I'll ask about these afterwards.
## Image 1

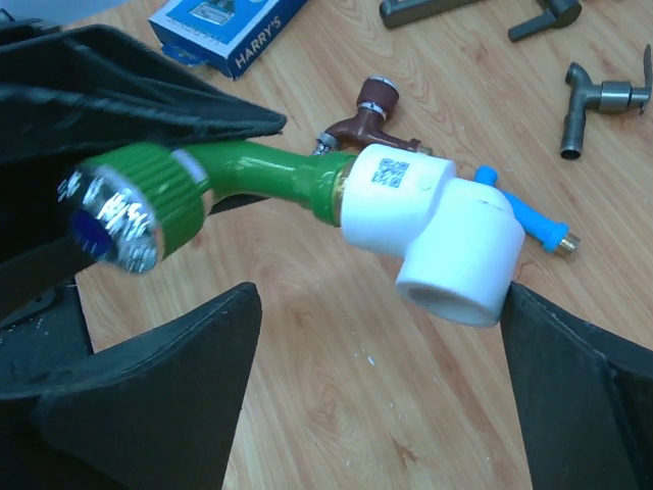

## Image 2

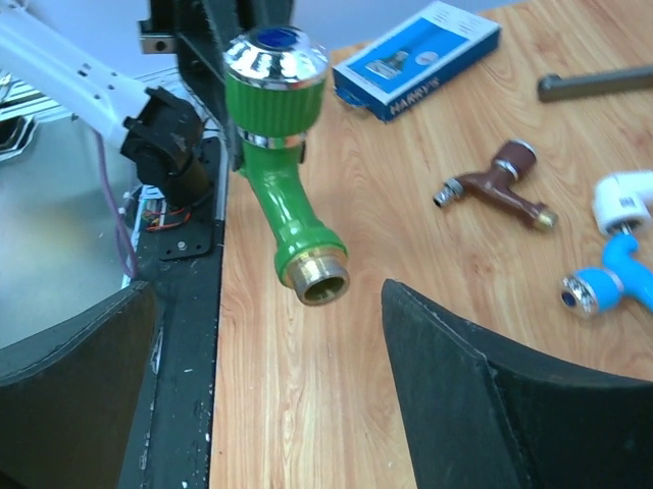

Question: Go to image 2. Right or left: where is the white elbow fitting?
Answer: Right

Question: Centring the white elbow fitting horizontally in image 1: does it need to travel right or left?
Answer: Left

